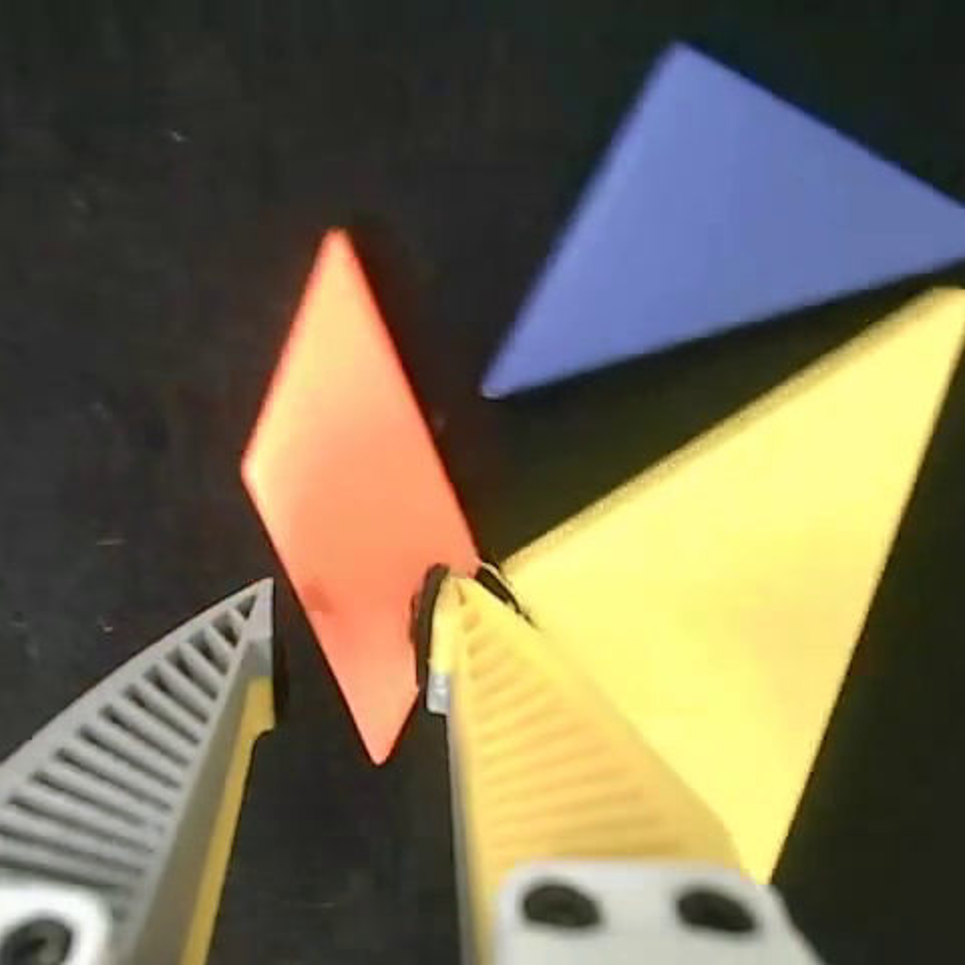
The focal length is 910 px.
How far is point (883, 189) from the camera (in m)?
0.119
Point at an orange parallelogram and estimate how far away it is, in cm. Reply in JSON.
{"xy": [344, 473], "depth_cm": 13.4}
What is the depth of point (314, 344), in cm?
13.0
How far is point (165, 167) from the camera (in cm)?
12.7
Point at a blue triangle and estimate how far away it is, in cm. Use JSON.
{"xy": [716, 212], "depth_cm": 12.2}
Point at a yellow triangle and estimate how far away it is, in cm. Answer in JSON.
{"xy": [736, 584], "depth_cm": 13.6}
